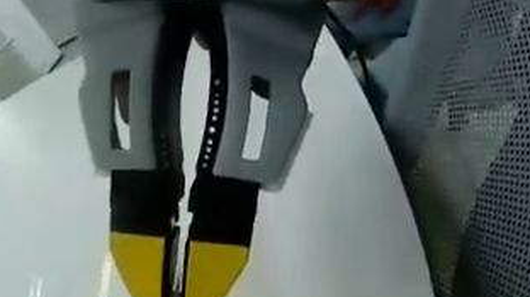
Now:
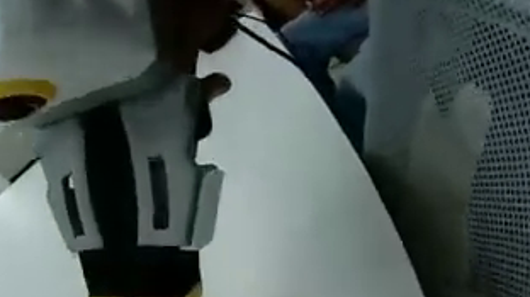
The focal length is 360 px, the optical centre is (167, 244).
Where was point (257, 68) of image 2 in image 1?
hidden
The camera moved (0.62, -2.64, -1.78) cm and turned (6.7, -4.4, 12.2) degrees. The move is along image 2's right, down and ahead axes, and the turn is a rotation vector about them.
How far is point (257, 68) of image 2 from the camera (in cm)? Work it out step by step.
Same point in image 1: hidden, so can't triangulate
Depth by eye ≈ 45.0 cm
